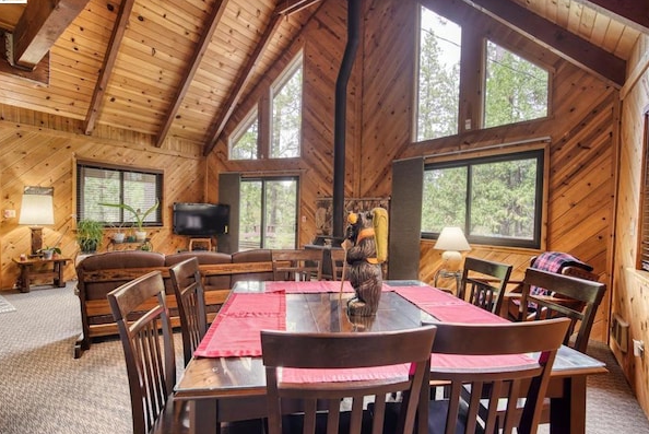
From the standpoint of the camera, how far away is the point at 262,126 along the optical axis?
719 cm

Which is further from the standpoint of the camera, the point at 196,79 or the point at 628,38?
the point at 196,79

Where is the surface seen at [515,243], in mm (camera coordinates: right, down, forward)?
(2426, 337, 4392)

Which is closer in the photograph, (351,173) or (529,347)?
(529,347)

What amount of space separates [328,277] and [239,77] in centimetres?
461

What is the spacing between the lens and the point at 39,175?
17.9 ft

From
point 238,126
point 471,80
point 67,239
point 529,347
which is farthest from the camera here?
point 238,126

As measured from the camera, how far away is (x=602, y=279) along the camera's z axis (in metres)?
3.66

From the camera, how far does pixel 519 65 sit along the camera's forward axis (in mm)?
4422

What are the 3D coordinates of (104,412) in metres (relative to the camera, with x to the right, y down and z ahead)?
(-1.41, 1.26, 2.13)

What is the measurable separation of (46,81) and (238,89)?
11.3ft

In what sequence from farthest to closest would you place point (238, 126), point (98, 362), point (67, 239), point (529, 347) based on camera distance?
point (238, 126) > point (67, 239) > point (98, 362) > point (529, 347)

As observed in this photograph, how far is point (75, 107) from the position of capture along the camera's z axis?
569 centimetres

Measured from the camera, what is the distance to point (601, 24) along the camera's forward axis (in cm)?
318

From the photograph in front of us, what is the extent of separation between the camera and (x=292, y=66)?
7.01m

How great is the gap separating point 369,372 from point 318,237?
483 cm

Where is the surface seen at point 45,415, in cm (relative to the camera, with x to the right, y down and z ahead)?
(-176, 125, 208)

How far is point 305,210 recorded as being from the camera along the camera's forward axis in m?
6.73

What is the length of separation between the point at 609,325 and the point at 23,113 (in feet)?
27.0

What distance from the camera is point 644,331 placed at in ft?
7.94

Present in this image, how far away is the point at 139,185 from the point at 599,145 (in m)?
7.34

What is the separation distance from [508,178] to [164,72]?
570 cm

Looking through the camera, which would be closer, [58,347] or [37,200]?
[58,347]
